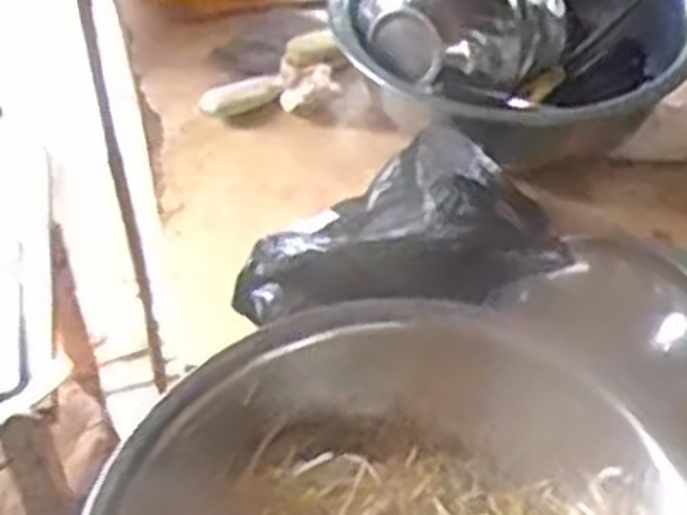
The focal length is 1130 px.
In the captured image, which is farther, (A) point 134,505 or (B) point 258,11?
(B) point 258,11

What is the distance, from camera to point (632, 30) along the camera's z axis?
3.687 ft

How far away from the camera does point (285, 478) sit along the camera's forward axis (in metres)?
0.769

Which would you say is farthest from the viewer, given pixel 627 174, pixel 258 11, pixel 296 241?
pixel 258 11

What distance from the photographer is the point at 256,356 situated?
0.781m

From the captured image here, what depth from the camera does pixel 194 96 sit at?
115.0 cm

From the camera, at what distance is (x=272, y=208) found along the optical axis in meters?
1.031

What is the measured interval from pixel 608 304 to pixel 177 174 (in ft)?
1.475

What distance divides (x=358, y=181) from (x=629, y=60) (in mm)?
333

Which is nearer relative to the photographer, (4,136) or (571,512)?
(571,512)

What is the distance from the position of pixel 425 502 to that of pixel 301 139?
448 millimetres

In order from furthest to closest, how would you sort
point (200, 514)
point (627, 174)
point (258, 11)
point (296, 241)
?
point (258, 11) → point (627, 174) → point (296, 241) → point (200, 514)

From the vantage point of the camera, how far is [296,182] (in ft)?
3.518

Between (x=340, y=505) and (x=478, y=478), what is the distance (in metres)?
0.103

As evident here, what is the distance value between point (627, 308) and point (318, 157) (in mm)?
364

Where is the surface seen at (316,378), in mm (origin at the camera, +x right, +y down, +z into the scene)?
(-17, 82, 798)

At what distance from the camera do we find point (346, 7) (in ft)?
3.532

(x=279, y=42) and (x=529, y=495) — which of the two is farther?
(x=279, y=42)

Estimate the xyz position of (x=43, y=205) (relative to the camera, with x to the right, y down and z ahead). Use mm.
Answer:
(-353, -65, 1373)

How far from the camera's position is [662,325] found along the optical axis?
2.743 ft

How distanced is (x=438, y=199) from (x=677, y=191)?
0.884ft

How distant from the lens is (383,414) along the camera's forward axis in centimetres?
83.2

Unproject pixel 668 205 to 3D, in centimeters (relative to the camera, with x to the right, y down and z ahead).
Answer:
(30.8, -4.9, 104.7)
